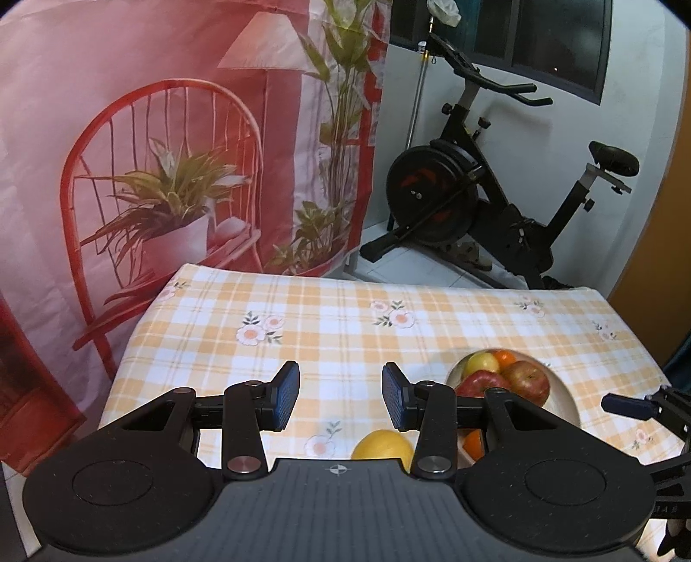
Ranking the spot at pixel (198, 518) and the spot at pixel (525, 356) by depth, the farther comes out as the spot at pixel (525, 356).
Ranking the spot at pixel (292, 293) and the spot at pixel (486, 239) by depth, the farther comes out as the spot at pixel (486, 239).
The z-distance from the camera to the spot at pixel (125, 129) is 33.5cm.
